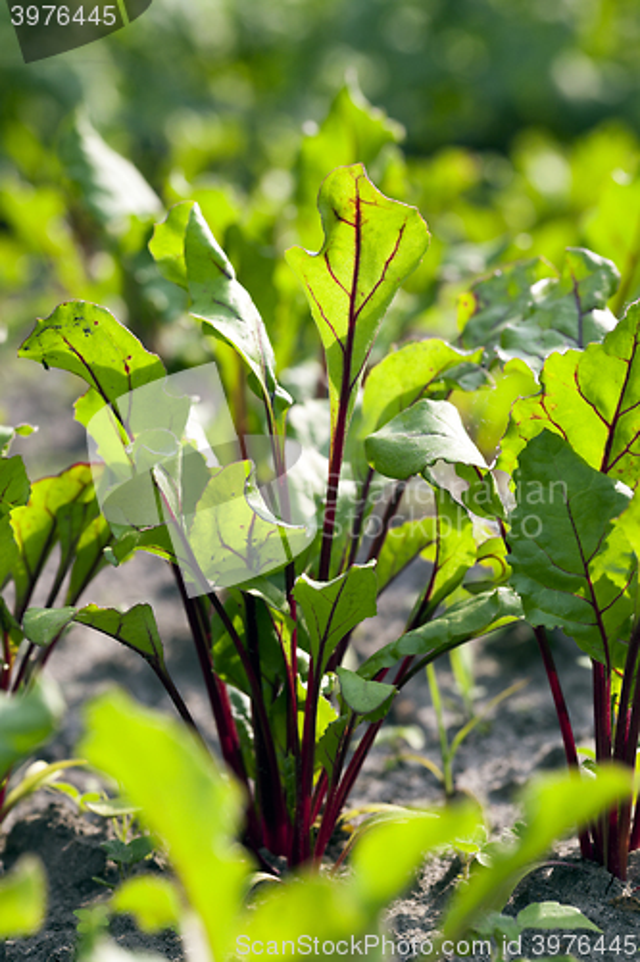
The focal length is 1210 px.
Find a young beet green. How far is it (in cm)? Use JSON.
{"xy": [285, 506], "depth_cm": 47.8}
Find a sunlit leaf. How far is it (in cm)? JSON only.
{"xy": [356, 272], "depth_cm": 45.8}
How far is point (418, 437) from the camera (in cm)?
43.4
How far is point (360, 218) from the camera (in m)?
0.45
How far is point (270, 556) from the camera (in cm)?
45.5
